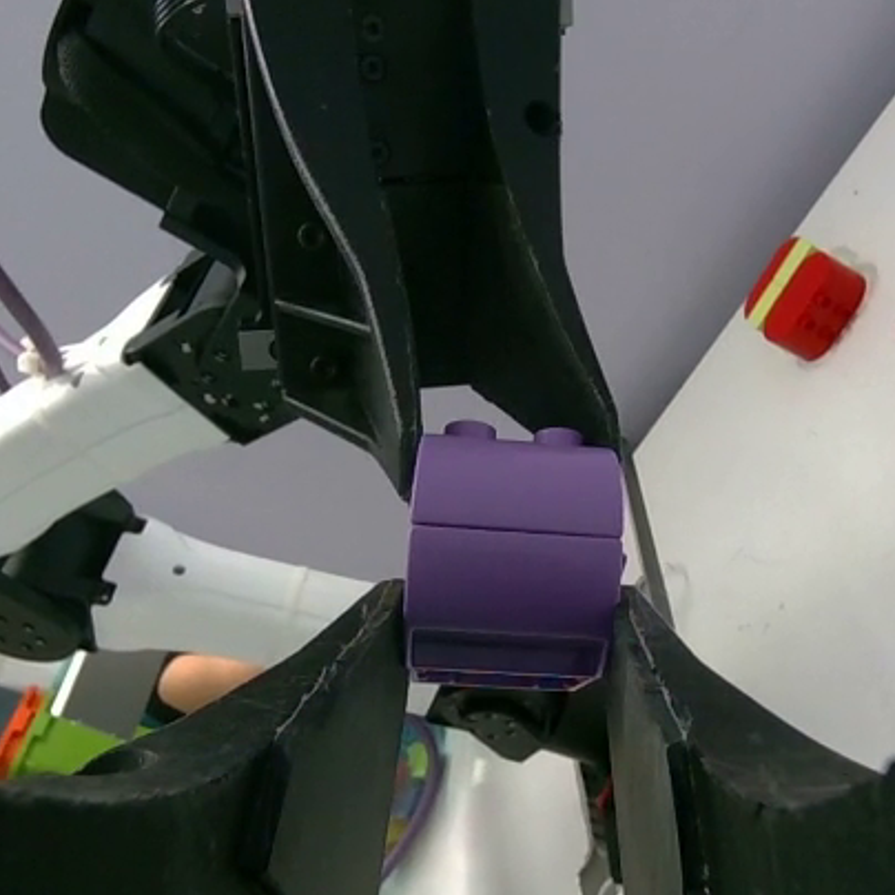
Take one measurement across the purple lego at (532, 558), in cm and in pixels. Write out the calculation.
True size ≈ 3.2 cm
Opposite edges: (410, 549), (622, 566)
Size in the image = √((622 − 410)² + (566 − 549)²) = 213 px
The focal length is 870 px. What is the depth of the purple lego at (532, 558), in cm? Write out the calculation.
Distance from the camera = focal length × true size ÷ size in the image = 870 × 3.2 ÷ 213 = 13.1 cm
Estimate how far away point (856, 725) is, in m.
0.408
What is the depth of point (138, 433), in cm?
36.0
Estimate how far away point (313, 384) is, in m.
0.189
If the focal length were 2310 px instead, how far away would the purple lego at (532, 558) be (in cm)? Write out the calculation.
Distance from the camera = focal length × true size ÷ size in the image = 2310 × 3.2 ÷ 213 = 34.7 cm
